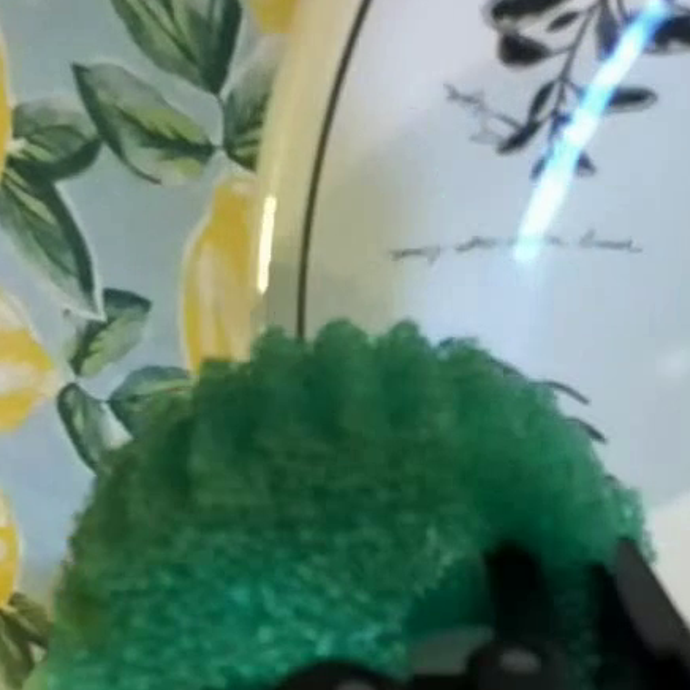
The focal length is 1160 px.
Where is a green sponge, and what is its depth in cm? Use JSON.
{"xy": [306, 505], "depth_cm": 14.8}
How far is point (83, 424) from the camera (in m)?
0.352
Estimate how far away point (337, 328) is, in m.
0.174
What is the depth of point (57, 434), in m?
0.359
